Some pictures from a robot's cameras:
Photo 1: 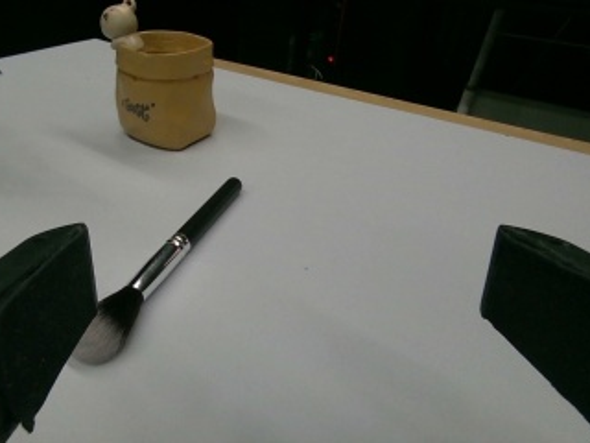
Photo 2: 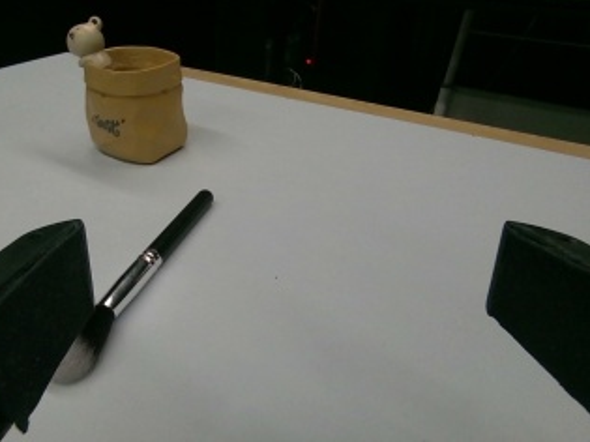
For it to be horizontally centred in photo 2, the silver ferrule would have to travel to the right.
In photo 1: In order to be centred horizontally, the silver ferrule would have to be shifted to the right.
